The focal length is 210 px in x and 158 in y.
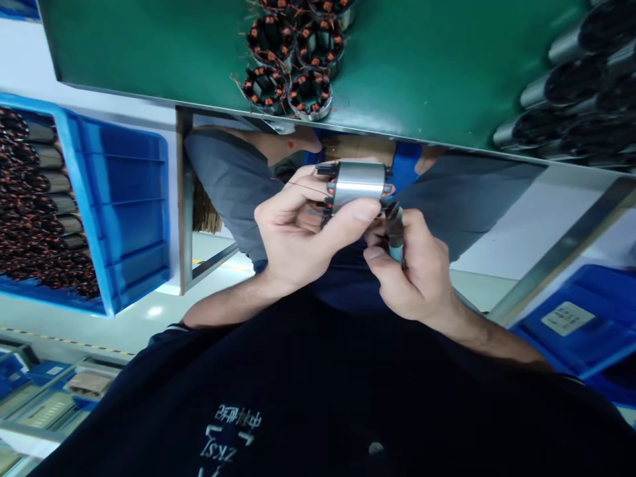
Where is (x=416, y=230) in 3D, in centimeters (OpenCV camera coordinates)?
(7.4, -0.8, 16.3)

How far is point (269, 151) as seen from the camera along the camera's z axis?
54.1 centimetres

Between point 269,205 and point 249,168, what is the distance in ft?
1.022

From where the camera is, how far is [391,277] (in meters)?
0.166

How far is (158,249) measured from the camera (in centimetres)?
48.2

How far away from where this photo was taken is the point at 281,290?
0.192 m

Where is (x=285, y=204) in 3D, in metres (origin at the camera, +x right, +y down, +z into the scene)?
(-0.024, -0.033, 0.150)

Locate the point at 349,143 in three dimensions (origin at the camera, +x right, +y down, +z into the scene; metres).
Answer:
(0.133, -0.542, 0.913)

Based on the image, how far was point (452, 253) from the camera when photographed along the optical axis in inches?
17.01

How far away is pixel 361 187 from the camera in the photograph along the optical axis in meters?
0.120

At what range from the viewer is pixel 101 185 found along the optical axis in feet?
0.957

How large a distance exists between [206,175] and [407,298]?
0.429m

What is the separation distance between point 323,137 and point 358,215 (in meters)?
0.963

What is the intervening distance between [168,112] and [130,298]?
514 mm

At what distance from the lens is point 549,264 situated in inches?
19.72

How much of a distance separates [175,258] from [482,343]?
62.5 cm

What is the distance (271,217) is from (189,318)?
27.5 centimetres

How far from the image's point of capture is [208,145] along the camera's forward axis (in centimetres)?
37.0
